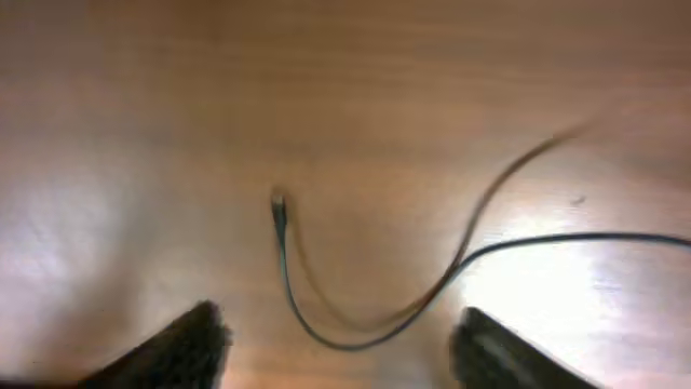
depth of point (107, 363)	0.344 meters
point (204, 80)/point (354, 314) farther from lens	Point (354, 314)
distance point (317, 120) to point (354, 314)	0.164 meters
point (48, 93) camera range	0.255 meters
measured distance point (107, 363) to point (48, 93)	0.259 meters
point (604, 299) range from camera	0.270 meters
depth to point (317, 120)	0.244 meters
